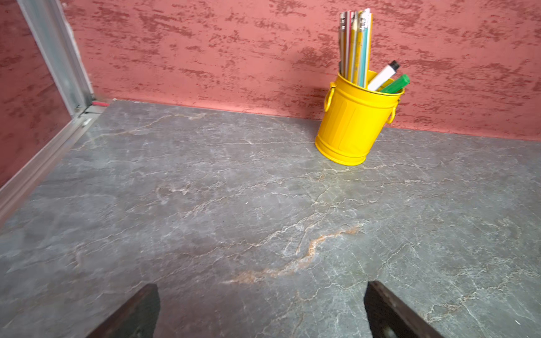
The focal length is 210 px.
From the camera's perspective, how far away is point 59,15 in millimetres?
312

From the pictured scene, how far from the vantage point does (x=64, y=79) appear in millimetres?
346

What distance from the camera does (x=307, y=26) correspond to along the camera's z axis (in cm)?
36.6

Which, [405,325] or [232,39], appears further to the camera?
[232,39]

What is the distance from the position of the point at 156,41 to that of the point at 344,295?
0.438m

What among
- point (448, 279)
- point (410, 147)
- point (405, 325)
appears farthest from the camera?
point (410, 147)

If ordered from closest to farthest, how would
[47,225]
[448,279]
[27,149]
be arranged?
1. [47,225]
2. [448,279]
3. [27,149]

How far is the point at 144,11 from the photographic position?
32.8 cm

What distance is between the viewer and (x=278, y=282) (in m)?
0.199

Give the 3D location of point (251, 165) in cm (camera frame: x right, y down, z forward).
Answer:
(-2.9, -0.4, 31.1)

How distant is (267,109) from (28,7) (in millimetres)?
381

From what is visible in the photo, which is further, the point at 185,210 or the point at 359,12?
the point at 359,12

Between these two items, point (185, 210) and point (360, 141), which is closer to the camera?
point (185, 210)

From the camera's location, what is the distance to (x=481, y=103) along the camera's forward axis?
511mm

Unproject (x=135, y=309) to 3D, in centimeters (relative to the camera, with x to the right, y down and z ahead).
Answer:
(-5.1, 4.9, 7.6)

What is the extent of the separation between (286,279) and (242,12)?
0.369 metres

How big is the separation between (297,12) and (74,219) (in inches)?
15.87

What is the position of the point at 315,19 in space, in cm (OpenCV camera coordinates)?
(7.4, -23.4, 36.1)

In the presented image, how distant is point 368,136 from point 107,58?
45.4cm

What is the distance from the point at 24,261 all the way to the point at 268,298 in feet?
0.696

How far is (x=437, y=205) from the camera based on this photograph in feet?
1.062

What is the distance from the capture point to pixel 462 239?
28.2cm

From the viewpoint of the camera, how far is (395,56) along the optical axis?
415 millimetres
